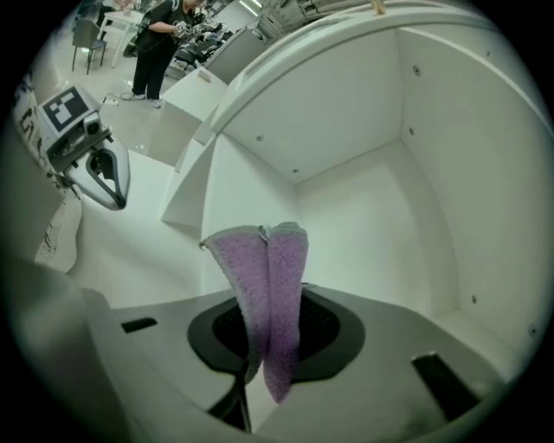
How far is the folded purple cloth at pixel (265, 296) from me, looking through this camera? around 7 centimeters
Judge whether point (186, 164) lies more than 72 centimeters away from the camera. no
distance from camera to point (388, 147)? around 23 centimeters
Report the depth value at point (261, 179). around 24 centimeters
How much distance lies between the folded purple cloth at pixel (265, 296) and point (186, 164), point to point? around 50 centimeters
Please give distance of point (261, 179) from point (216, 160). around 9 centimeters
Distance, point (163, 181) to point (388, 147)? around 86 centimeters
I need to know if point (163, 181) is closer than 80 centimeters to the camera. yes
